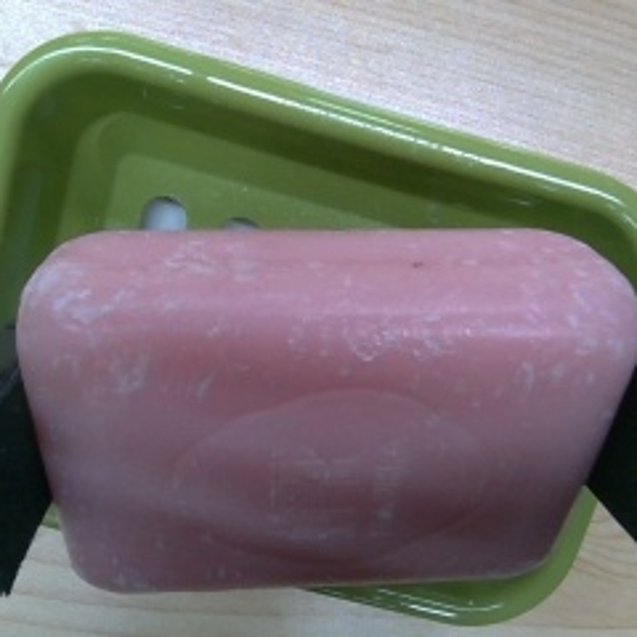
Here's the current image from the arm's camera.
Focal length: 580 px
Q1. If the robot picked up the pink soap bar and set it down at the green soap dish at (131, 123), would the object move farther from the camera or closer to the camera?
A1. Farther.

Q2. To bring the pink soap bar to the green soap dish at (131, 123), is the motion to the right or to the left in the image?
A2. Left.

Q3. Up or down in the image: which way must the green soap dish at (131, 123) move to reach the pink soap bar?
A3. Down.

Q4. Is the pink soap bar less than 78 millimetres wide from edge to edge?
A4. Yes.

